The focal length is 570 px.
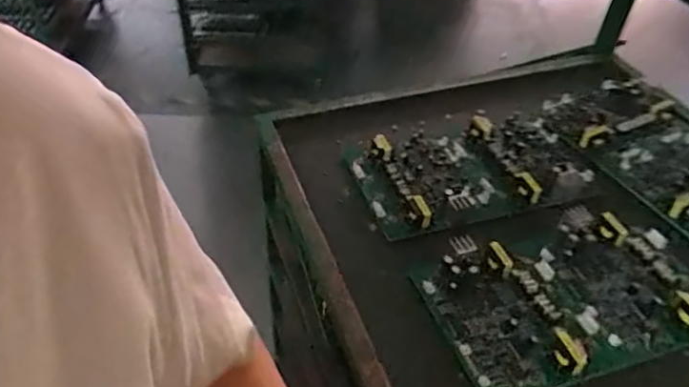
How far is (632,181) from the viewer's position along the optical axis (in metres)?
0.715

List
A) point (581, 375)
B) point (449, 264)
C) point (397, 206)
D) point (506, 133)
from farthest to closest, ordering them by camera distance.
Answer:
point (506, 133) > point (397, 206) > point (449, 264) > point (581, 375)

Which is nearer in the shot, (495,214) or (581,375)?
(581,375)

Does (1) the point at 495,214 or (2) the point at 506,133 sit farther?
(2) the point at 506,133

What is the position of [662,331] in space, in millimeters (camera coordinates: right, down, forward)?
(286, 125, 549)

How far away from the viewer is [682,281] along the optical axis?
596mm

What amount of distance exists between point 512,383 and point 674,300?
0.625ft

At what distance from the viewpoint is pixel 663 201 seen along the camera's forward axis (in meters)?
0.681

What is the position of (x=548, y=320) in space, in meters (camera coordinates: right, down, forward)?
(0.184, 0.116, 0.541)

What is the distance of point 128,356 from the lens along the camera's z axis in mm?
206

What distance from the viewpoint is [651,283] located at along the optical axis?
58.5 cm

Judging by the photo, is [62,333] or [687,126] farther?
[687,126]

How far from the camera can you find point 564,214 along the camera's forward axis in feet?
2.049

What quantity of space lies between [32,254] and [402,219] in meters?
0.480

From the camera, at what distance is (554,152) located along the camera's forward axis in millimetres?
733

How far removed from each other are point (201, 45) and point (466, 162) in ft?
5.636

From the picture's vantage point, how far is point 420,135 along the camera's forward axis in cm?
73.3

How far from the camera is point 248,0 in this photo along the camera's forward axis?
2.134m

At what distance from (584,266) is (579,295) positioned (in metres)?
0.036

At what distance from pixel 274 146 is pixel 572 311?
364 millimetres

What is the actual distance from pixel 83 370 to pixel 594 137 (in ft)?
2.254

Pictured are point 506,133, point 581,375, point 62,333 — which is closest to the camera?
point 62,333

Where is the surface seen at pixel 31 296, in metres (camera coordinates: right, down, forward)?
(-0.101, 0.033, 0.175)
